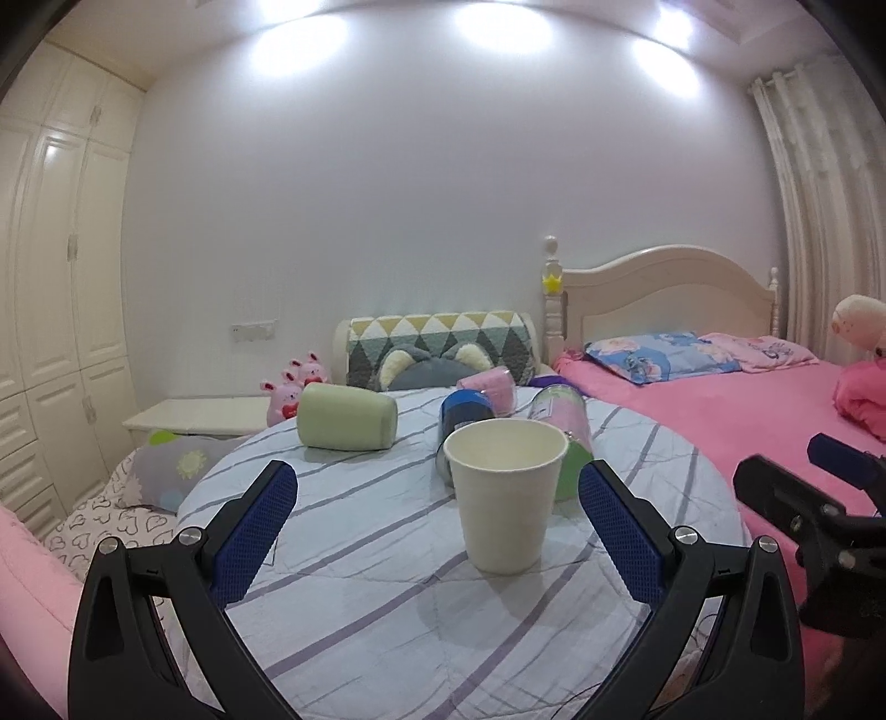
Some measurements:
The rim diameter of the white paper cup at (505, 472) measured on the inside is 6.8 centimetres.
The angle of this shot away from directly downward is 78 degrees.
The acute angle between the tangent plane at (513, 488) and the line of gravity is 8 degrees.
